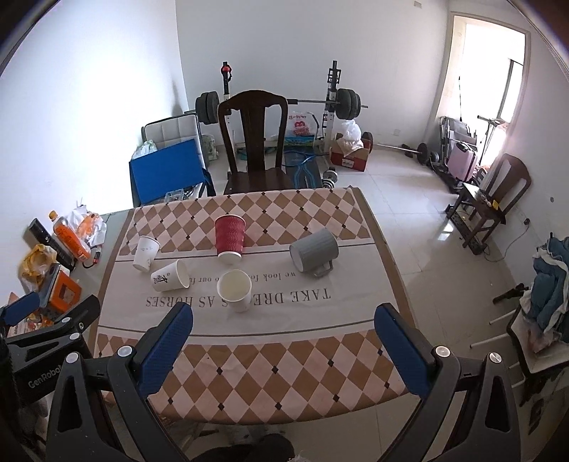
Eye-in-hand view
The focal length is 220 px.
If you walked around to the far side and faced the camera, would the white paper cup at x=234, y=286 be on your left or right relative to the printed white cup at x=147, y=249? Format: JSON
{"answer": "left"}
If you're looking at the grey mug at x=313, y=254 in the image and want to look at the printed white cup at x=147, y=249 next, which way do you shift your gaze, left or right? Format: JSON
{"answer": "left"}
